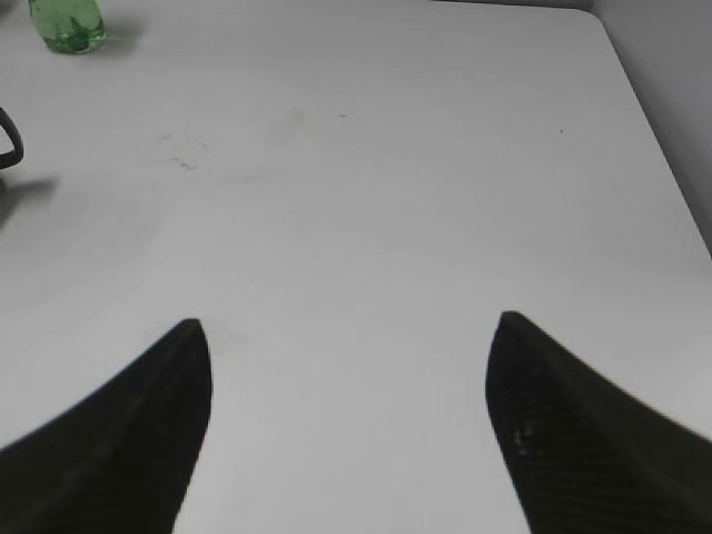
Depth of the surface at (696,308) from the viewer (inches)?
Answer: roughly 14.9 inches
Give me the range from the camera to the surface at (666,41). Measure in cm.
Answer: roughly 51.0 centimeters
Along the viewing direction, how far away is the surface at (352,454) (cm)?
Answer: roughly 30.9 centimeters
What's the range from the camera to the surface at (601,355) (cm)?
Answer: roughly 35.4 centimeters
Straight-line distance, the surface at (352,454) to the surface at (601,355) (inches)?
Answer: roughly 6.8 inches
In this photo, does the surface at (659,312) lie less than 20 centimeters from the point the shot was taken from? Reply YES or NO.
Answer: NO
